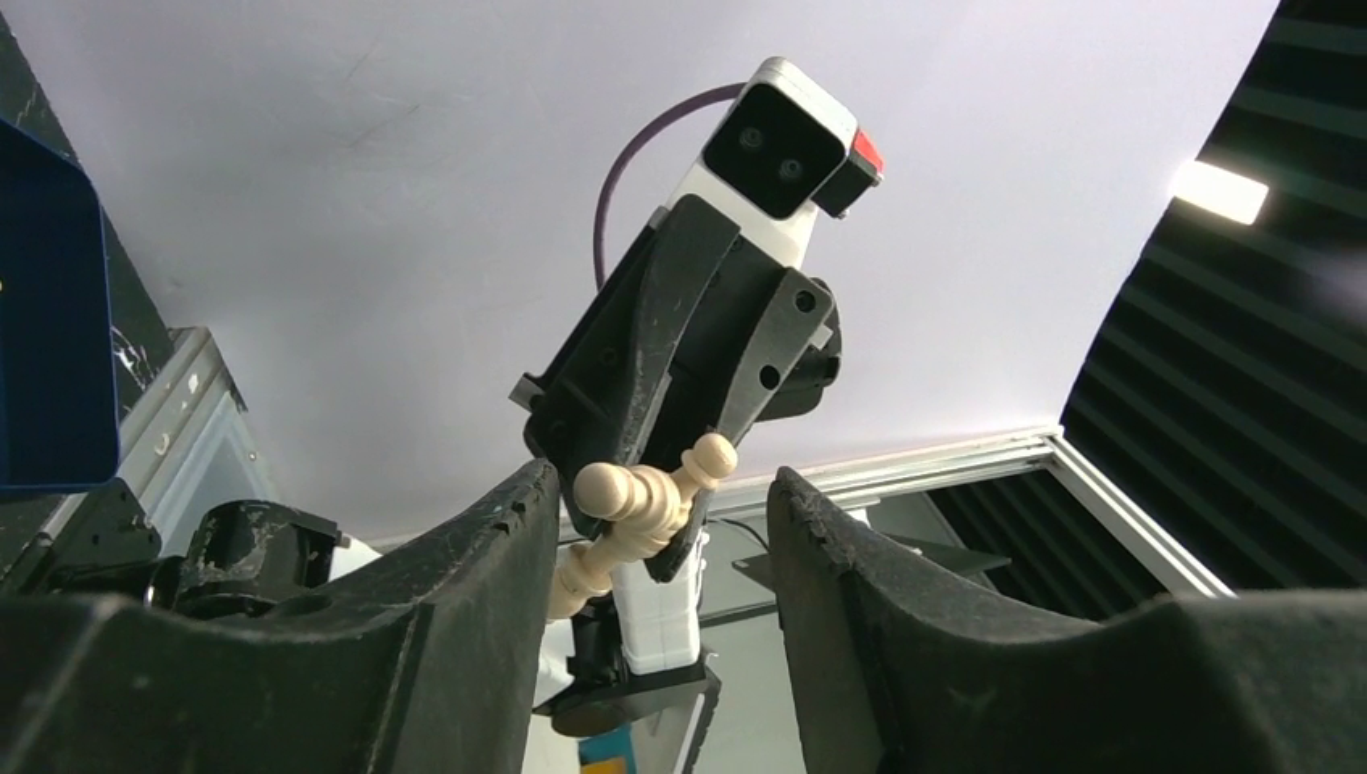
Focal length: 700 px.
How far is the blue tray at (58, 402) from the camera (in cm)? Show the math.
True span ≈ 18.4 cm
Edge pixels: (59, 155), (59, 491)
Span in the image = 491 − 155 = 336 px
Distance from the camera = focal length × true span / span in the image = 700 × 18.4 / 336 = 38.3 cm
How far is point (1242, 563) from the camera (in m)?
2.468
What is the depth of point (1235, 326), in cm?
247.2
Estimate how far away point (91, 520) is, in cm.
43.6
